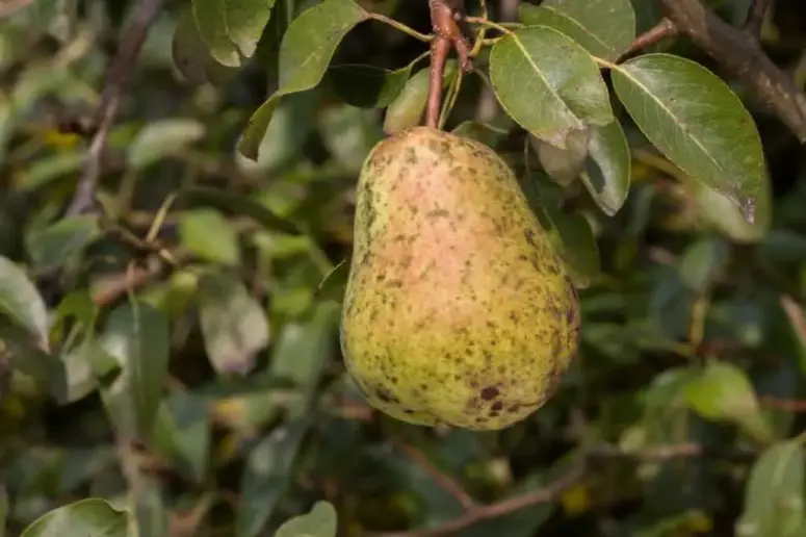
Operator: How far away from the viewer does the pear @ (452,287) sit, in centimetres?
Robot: 49.7
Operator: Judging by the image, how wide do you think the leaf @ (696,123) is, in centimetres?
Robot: 2.8
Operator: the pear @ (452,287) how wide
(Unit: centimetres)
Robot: 6.6
